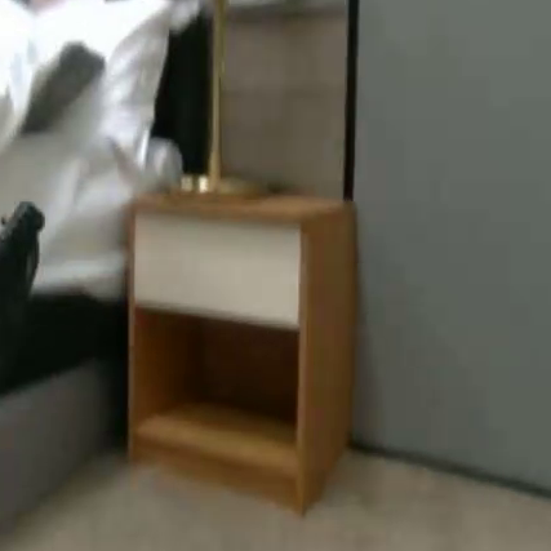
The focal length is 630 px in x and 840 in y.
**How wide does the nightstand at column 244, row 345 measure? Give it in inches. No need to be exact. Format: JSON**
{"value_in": 18}

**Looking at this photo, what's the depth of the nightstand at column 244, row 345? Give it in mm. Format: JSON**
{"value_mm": 1453}

